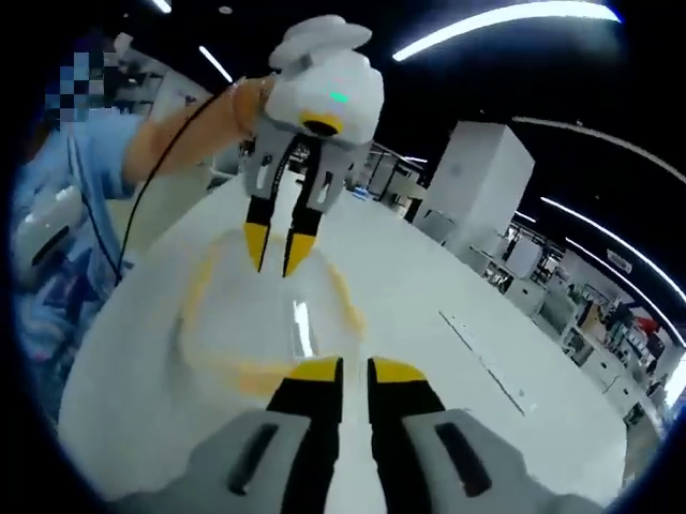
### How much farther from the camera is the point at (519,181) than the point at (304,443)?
2646 mm

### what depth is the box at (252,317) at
241 mm

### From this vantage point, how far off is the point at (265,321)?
245 mm

